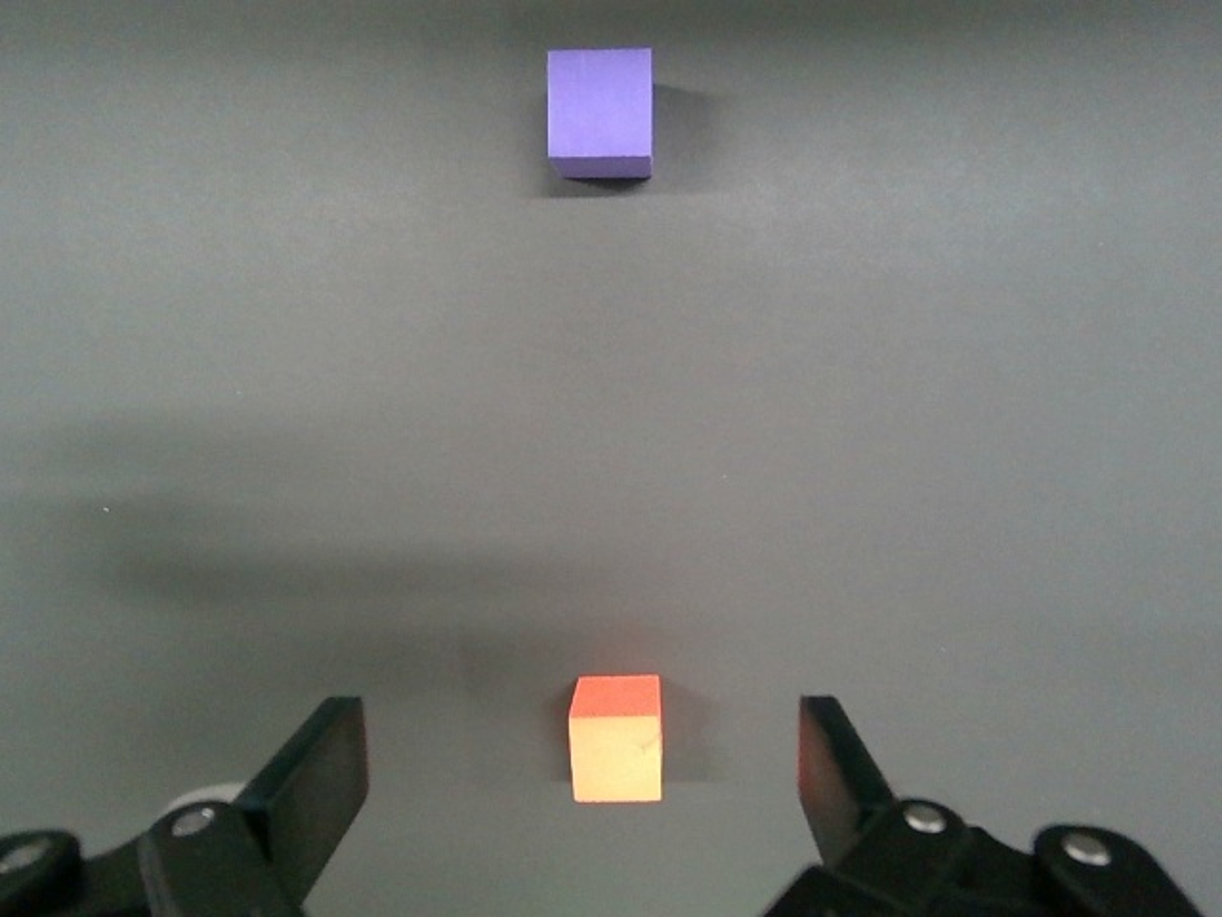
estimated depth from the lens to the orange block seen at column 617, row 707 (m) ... 0.512
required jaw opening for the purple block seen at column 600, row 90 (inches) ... 2.4
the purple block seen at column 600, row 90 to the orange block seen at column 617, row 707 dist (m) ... 0.398
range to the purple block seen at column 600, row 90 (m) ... 0.436
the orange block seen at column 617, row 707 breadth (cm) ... 6.3
